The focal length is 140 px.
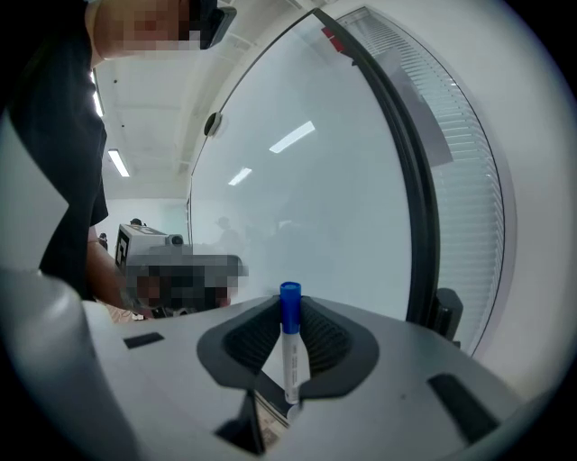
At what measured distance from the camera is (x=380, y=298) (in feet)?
0.335

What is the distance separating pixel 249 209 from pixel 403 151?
247 millimetres

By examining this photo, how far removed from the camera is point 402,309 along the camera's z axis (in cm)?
8.7

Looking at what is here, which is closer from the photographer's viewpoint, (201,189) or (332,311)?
(332,311)

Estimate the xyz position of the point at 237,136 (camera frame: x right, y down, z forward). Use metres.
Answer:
(-0.132, -0.239, 0.295)

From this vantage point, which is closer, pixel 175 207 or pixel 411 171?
pixel 411 171

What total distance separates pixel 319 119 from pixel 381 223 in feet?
0.457

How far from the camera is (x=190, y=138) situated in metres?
2.542

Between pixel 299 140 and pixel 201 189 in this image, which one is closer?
pixel 299 140

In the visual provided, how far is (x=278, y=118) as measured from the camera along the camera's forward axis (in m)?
0.187

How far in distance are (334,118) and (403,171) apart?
98 mm

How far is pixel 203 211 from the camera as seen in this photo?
0.583 meters

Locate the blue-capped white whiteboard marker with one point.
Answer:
(290, 356)

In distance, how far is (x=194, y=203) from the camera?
2.607 ft

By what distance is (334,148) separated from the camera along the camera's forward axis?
128 millimetres

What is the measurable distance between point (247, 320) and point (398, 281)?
117 mm

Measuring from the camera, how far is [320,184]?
0.475 feet

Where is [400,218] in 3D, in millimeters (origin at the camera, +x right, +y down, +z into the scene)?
(88, -9, 90)
